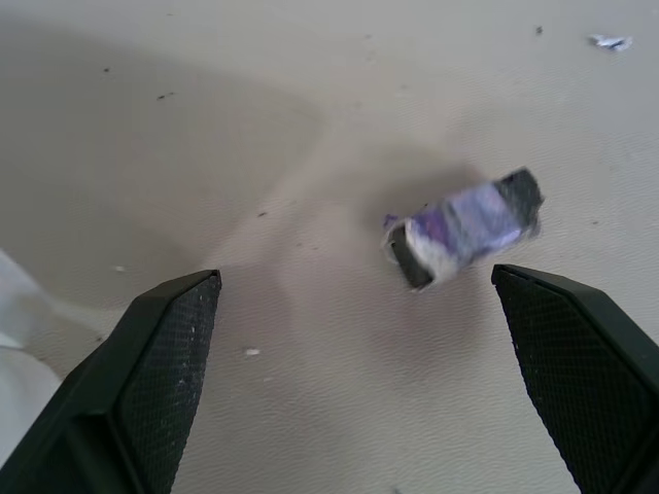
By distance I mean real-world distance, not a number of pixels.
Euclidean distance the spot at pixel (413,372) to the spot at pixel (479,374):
1.7 cm
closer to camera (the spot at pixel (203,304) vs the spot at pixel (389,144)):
the spot at pixel (203,304)
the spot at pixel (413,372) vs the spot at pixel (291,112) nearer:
the spot at pixel (413,372)
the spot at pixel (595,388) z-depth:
6.6 cm
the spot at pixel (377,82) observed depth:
12.7 cm
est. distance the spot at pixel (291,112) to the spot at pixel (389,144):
3.1 cm
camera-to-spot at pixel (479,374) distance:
10.0 cm
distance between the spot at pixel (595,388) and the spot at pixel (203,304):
7.4 cm
